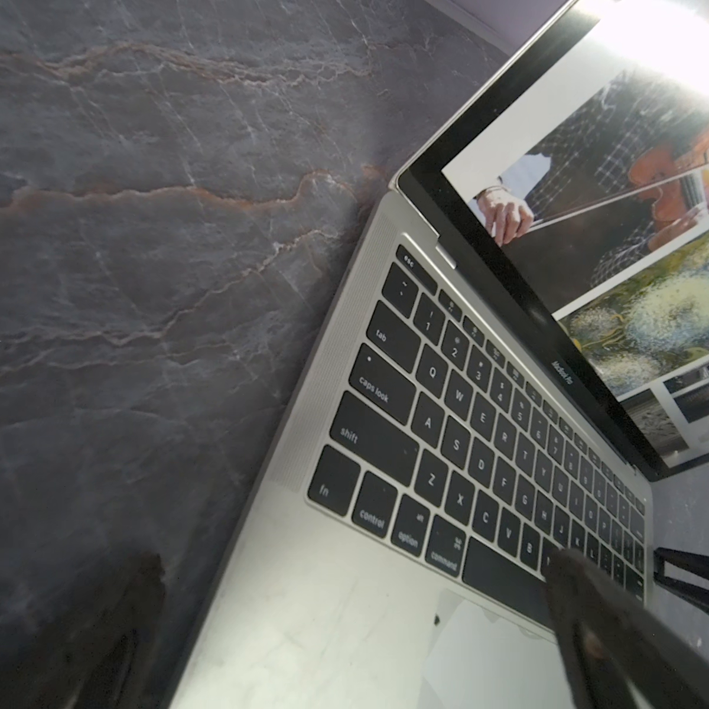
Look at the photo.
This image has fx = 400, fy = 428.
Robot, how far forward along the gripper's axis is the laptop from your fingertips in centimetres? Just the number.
7.1
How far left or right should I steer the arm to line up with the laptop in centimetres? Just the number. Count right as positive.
+4.9
